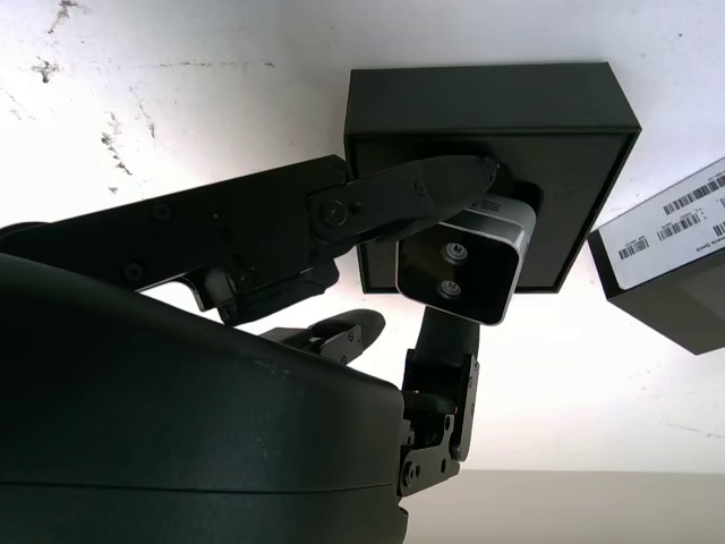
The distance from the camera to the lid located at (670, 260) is 18.3 centimeters.
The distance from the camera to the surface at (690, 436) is 43.6 centimeters.
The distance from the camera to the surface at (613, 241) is 20.5 centimeters.
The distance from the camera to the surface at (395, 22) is 14.2 centimeters.
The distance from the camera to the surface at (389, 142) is 13.1 centimeters.
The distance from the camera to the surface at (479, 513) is 72.6 centimeters.
